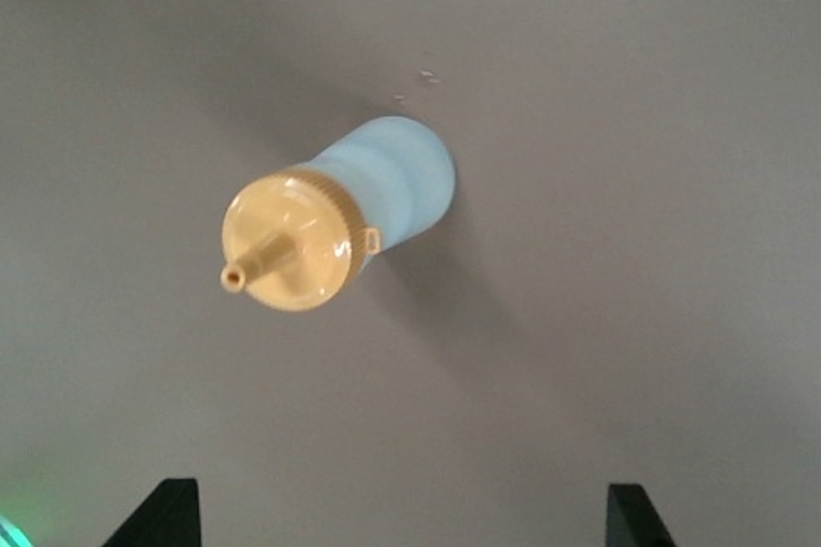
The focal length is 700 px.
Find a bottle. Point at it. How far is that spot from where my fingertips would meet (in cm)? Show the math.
Where the fingertips would meet: pixel (408, 497), depth: about 16.4 cm
Bottle: pixel (303, 228), depth: about 26.4 cm
Forward = object depth - fingertip depth = 26.4 - 16.4 = 10.0 cm
Right of the fingertips: about -4.6 cm
Down from the fingertips: about -6.6 cm
Total distance = sqrt(forward^2 + right^2 + down^2) = sqrt(10.0^2 + (-4.6)^2 + (-6.6)^2) = 12.8 cm
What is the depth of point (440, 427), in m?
0.443
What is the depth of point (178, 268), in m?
0.457
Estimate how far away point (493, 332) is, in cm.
42.0
